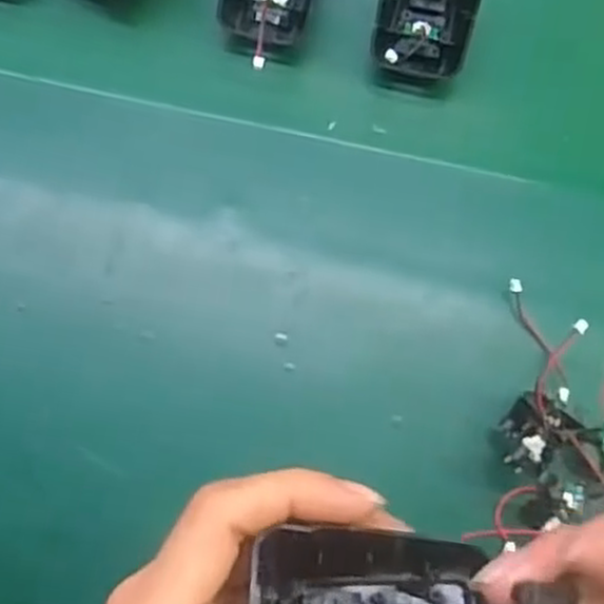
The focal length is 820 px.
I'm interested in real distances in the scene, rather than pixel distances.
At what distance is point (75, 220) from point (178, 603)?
0.637ft

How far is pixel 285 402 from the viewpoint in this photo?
33.8 cm

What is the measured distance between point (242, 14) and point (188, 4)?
4.2cm

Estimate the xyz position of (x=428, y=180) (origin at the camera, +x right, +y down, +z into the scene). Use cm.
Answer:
(5.4, -5.2, 34.7)

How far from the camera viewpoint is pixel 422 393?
33.9 centimetres

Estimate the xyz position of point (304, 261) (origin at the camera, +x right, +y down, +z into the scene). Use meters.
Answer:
(0.001, -0.017, 0.348)

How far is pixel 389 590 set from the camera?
24.9 centimetres

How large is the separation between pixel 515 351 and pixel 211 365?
0.125 meters

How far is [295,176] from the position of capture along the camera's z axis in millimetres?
351

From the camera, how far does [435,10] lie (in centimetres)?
38.5

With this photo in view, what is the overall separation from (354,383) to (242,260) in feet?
0.230

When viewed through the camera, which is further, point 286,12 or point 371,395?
point 286,12

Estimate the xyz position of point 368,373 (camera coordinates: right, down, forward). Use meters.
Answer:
(0.028, 0.029, 0.341)

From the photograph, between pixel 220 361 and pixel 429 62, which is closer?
pixel 220 361

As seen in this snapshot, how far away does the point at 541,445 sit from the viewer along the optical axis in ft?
1.039

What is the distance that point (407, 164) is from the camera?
346mm

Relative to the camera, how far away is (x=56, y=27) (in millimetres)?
400

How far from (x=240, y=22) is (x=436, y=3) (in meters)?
0.093

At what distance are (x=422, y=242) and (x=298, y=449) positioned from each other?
0.100 m

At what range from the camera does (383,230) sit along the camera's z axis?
348 millimetres

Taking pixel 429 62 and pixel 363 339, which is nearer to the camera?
pixel 363 339
